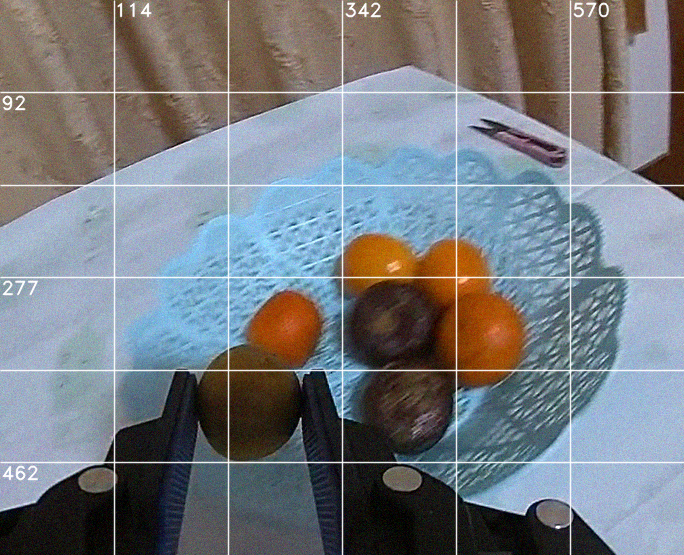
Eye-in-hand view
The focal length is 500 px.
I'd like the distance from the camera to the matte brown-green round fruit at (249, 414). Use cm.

Approximately 11.2 cm.

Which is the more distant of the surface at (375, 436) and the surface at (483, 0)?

The surface at (483, 0).

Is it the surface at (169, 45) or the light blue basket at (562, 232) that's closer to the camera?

Looks like the light blue basket at (562, 232).

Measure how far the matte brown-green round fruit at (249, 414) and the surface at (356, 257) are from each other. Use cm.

I'd say 15.2 cm.

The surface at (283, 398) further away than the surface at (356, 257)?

No.

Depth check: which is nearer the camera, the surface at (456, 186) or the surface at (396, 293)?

Closer: the surface at (396, 293)

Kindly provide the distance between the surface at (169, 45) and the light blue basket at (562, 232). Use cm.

The distance is about 54.9 cm.

